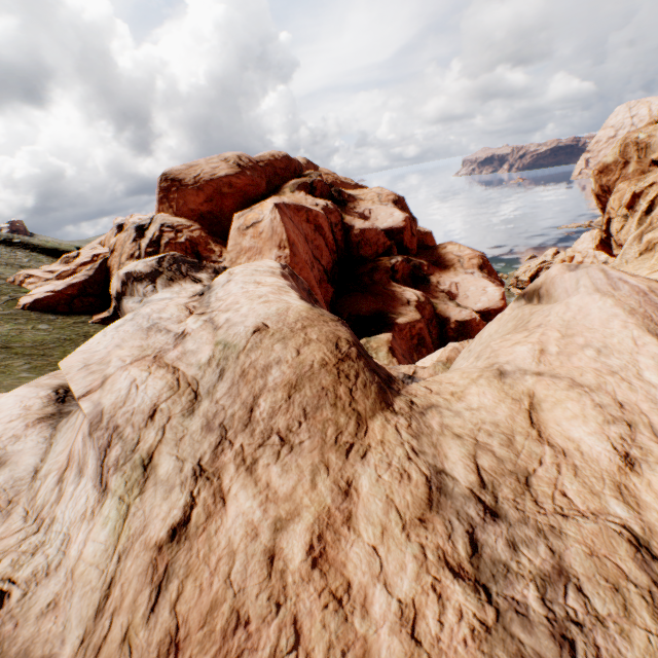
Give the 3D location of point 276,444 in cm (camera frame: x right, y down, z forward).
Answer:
(-21, 46, 132)

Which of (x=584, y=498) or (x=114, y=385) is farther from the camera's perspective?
(x=114, y=385)

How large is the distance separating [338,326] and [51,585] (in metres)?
1.60

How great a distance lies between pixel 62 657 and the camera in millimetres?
1016

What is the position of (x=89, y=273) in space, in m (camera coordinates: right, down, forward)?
(-26.77, -6.16, 36.84)

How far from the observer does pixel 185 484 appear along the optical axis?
49.2 inches

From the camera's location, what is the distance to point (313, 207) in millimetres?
37312

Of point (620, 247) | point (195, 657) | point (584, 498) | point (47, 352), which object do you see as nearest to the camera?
point (195, 657)

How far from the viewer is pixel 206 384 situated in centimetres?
163

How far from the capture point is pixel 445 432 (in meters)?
1.50

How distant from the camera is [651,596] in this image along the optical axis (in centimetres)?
101

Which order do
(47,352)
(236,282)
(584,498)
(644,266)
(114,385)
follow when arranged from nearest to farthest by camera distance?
(584,498) < (114,385) < (236,282) < (644,266) < (47,352)

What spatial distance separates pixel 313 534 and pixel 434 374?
467 centimetres

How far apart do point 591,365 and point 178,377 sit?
2306 mm

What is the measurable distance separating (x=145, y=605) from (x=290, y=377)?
35.4 inches

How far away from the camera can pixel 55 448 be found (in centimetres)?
166

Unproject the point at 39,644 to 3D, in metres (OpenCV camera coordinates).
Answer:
(-0.91, 0.99, 1.04)

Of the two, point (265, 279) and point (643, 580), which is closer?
point (643, 580)

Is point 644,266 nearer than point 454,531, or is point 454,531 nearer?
point 454,531

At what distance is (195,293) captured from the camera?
9.77ft

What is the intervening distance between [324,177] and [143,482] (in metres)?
61.1

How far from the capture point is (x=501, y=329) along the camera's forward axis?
3.00 m

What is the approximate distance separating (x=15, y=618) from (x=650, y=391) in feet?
9.25
